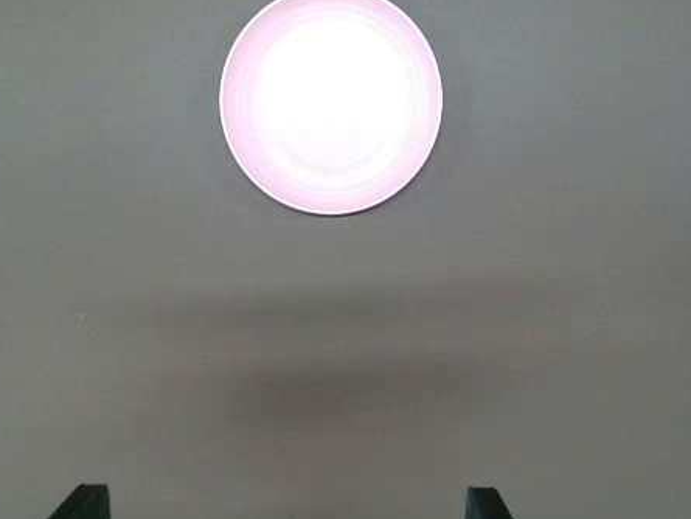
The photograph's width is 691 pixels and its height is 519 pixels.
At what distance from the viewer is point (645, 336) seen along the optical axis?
0.590 m

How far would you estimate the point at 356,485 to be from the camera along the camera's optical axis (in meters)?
0.617

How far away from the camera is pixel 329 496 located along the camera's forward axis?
2.032 feet

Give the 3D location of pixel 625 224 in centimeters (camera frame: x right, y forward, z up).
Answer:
(26.3, 57.3, 3.3)

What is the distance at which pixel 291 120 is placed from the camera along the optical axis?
556mm

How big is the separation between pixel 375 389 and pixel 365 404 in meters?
0.019

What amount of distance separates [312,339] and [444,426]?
0.525 feet

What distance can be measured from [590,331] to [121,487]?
50.5 cm

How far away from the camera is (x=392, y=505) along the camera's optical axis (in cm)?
62.0

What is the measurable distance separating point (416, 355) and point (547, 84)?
0.920 feet

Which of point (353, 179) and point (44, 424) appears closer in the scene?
point (353, 179)

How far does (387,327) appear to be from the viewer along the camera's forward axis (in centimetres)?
59.1

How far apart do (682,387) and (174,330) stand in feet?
1.660

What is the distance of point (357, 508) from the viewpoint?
24.45 inches

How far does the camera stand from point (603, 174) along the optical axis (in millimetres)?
566

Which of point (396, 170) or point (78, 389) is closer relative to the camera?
point (396, 170)

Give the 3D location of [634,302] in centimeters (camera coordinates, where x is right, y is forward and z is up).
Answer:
(27.8, 58.5, -4.1)

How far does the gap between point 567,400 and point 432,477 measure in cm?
15.7

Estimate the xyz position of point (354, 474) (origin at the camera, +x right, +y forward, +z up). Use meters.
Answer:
(0.009, 0.615, -0.222)

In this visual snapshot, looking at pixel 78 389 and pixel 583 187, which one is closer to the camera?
pixel 583 187

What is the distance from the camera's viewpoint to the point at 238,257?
58.2 cm
